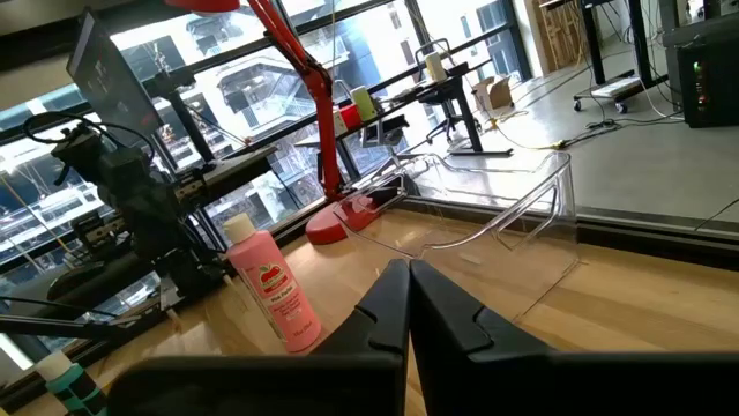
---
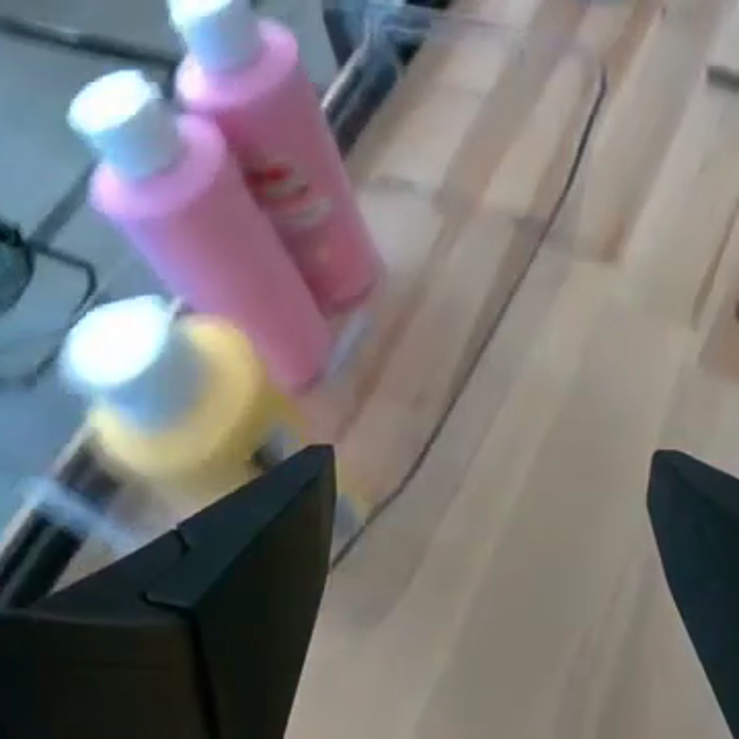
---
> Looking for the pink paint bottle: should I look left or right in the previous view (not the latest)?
left
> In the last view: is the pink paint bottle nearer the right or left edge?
left
